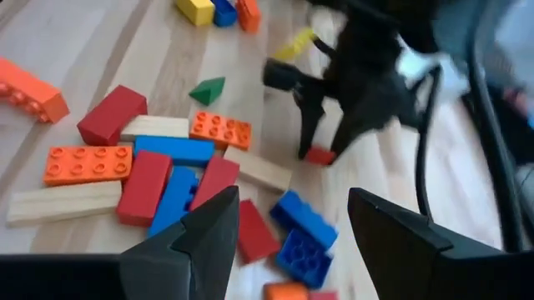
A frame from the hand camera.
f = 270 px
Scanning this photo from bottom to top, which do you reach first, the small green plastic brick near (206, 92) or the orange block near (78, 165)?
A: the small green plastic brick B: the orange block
B
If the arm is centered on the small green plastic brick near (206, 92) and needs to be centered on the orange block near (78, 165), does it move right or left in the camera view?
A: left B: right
A
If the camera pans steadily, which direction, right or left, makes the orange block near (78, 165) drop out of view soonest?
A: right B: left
A
